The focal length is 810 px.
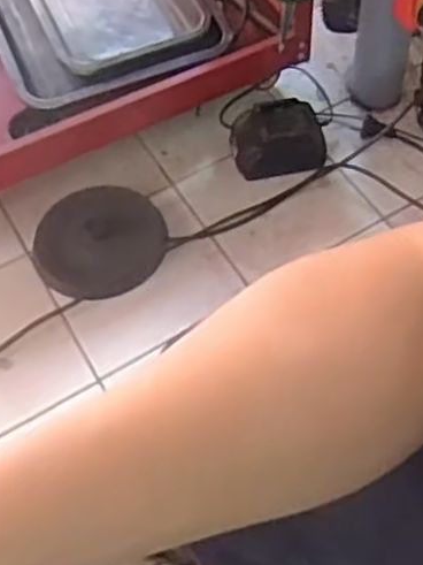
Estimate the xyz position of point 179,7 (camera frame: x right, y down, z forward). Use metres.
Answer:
(-0.046, -0.374, 1.083)

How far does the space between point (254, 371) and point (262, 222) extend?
2.320 ft

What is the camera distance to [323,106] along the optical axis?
3.608 ft

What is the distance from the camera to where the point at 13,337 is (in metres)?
0.964

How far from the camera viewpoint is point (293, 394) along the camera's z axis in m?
0.317

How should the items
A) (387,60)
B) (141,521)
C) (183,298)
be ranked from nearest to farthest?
(141,521) → (183,298) → (387,60)

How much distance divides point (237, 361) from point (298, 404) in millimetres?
28

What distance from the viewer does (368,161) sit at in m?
1.036

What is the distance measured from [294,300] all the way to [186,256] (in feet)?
2.201

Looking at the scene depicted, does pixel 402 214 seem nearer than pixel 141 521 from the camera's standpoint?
No

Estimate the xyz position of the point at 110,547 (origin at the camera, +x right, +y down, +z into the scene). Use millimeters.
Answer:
(-33, 88, 301)

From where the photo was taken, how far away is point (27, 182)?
3.427 ft

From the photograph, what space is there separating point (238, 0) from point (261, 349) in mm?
930

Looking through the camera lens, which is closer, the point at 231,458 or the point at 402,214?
the point at 231,458

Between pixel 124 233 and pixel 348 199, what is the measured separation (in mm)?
283

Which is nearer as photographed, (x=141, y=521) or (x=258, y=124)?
(x=141, y=521)

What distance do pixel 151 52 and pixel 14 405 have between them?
443mm

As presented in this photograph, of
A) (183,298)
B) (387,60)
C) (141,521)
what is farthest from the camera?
(387,60)

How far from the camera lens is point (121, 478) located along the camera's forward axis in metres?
0.297

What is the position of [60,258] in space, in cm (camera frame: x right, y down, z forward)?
(-17.5, -3.1, 99.3)

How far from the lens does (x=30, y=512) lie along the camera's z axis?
0.285 m

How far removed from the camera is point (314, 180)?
1.044 m

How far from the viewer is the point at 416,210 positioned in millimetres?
1009
